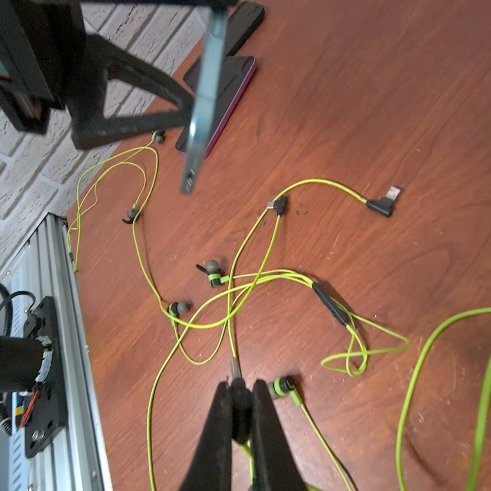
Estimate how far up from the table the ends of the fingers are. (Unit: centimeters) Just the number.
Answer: 11
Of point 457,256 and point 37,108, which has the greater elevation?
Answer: point 37,108
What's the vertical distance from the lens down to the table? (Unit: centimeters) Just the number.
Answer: 21
